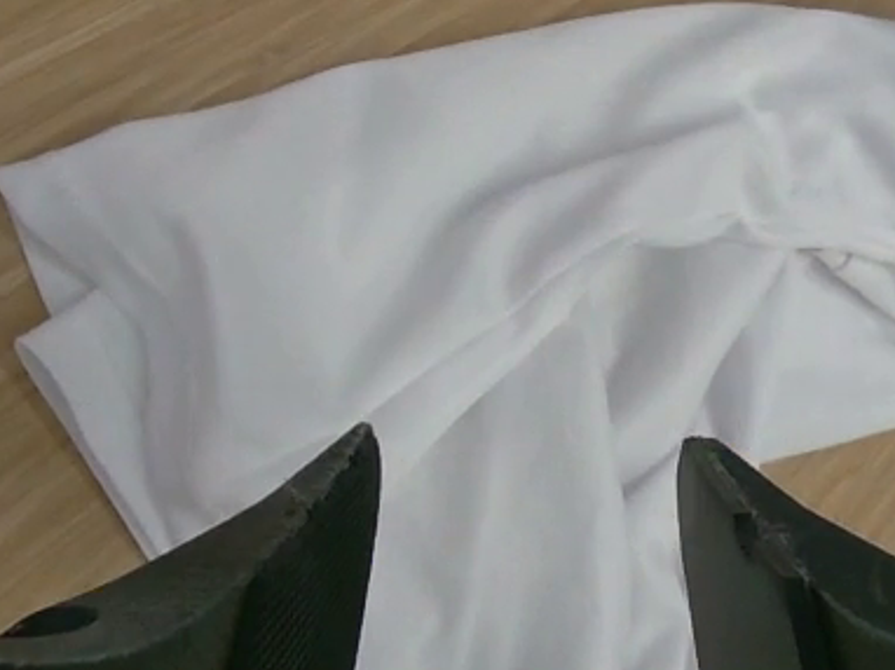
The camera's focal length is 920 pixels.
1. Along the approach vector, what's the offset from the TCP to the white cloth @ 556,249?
Still 124 millimetres.
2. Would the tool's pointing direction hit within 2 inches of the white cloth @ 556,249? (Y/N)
N
